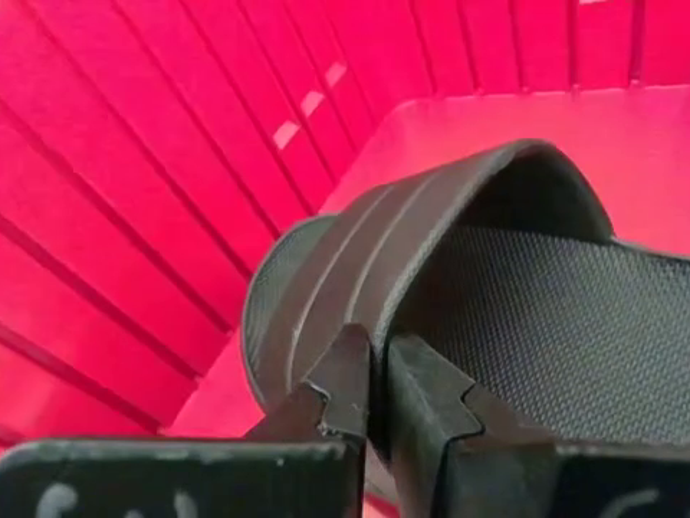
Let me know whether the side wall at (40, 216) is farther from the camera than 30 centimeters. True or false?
False
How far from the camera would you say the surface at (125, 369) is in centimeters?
Approx. 23 centimeters
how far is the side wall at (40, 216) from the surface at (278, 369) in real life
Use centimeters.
Approx. 12 centimeters
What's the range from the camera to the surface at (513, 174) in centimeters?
Approx. 15 centimeters
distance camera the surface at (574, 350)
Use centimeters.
Approx. 14 centimeters
